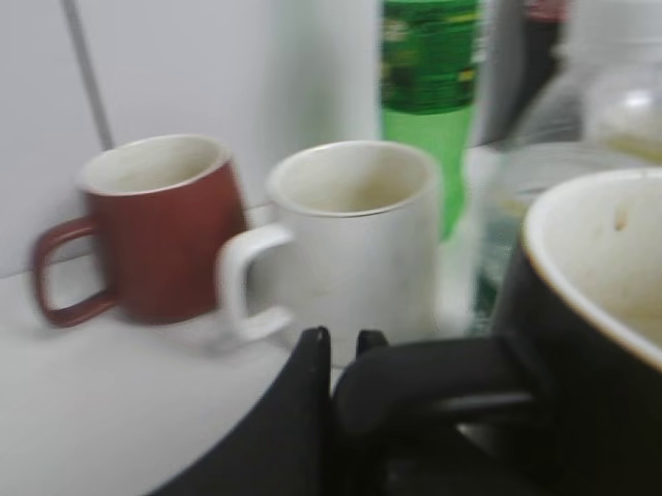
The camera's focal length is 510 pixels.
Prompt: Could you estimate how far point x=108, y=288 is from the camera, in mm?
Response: 287 millimetres.

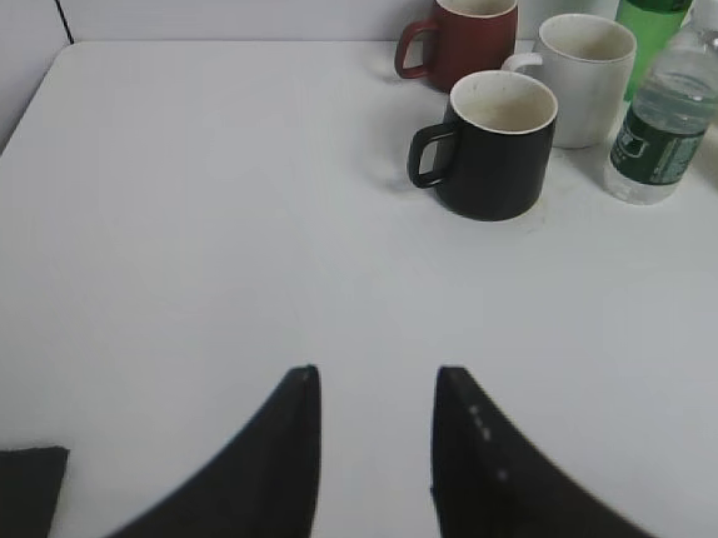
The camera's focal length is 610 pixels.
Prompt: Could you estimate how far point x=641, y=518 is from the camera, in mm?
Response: 339 millimetres.

